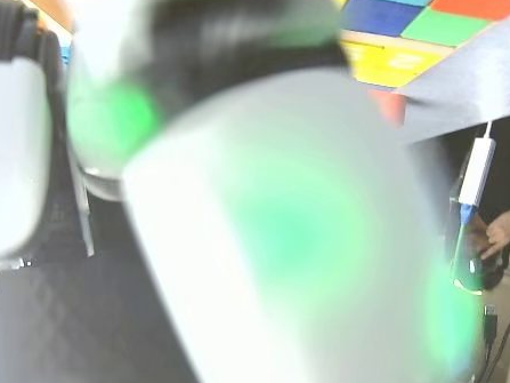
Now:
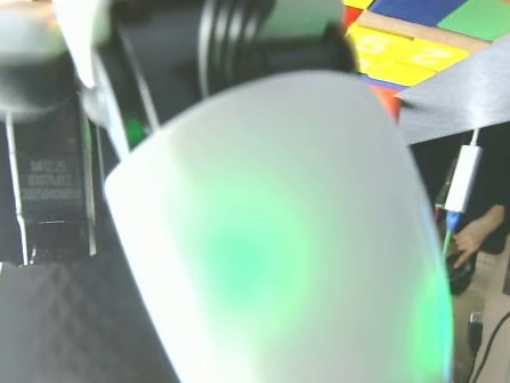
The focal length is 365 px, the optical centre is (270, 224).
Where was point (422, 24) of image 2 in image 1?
[387, 35]
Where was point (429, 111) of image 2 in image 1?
[437, 106]
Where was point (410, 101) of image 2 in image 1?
[415, 97]
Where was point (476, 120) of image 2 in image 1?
[485, 113]
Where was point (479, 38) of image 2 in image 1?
[443, 44]
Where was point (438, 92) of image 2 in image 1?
[440, 88]
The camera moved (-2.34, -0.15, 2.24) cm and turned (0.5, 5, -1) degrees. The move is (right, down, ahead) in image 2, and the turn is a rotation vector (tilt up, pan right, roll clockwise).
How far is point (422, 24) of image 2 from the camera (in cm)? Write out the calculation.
Match in image 1: (387, 35)
Lens distortion: too large to triangulate
Estimated depth ≈ 15.3 cm
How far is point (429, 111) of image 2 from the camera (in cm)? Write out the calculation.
Match in image 1: (437, 106)
Lens distortion: small
Corrected for the turn = (437, 106) rotated by (-0.5, -5, 1) degrees = (401, 116)
Disparity in x = 401 − 429 = -28 px
Pixels from centre = 401 − 270 = 131 px
Depth = (focal length × move right − pixels from centre × move ahead) / disparity = (365 × (-2.34) − 131 × 2.24) / (-28) = (-854.1 − 293.44) / (-28) = -1147.54 / (-28) = 41.0 cm
